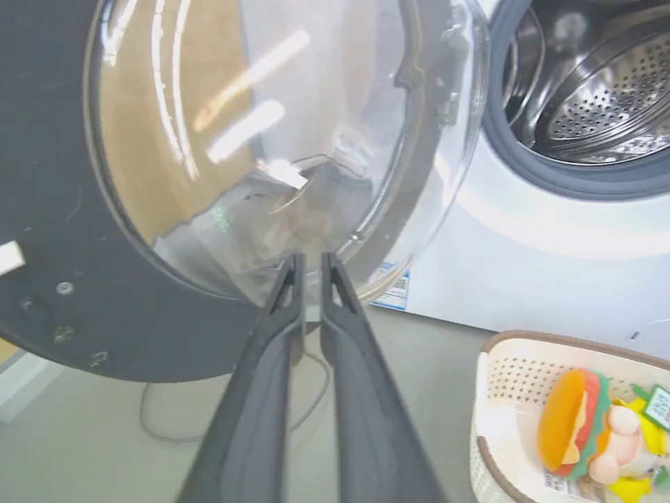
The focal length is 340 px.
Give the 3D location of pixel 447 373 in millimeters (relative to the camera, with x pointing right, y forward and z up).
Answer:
(199, 626, -219)

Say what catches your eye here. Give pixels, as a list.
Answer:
- door (16,105)

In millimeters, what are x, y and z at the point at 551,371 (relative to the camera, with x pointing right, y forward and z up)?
(318, 515, -177)

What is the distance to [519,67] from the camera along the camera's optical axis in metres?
0.70

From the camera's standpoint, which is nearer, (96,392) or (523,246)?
(523,246)

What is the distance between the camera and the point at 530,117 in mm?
765

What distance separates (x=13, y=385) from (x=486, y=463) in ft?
2.92

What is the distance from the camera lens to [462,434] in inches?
21.31

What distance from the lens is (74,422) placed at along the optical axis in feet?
1.96

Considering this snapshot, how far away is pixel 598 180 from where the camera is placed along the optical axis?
464 mm

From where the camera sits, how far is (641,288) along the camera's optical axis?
508 millimetres

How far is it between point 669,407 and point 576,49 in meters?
0.64

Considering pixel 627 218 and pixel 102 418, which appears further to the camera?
pixel 102 418

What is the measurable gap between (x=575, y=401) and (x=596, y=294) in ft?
0.58

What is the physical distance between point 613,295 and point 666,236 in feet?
0.37

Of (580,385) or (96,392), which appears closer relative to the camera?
(580,385)

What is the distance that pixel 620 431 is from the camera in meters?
0.43

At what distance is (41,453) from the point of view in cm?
55.2
